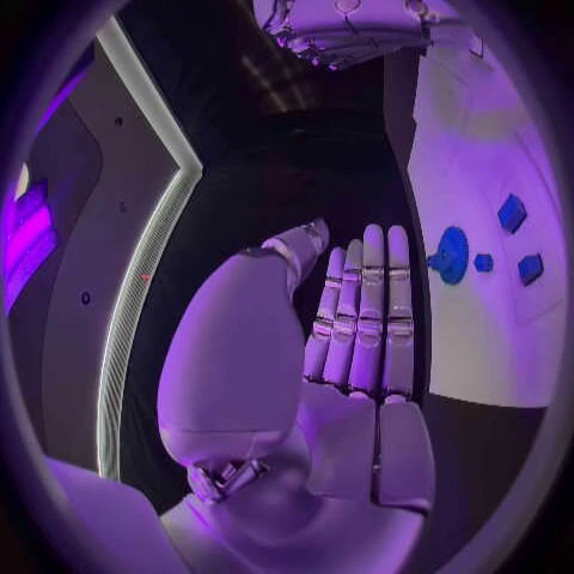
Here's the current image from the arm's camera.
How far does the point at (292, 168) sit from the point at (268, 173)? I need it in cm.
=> My estimate is 16.2 cm.
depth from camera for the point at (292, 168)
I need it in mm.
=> The point at (292, 168) sits about 885 mm away.
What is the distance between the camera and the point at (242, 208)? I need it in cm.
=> Maybe 90.9 cm.
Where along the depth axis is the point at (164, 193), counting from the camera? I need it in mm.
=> 1106 mm or so.
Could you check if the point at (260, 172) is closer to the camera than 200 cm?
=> Yes
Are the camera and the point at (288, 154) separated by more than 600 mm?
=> Yes
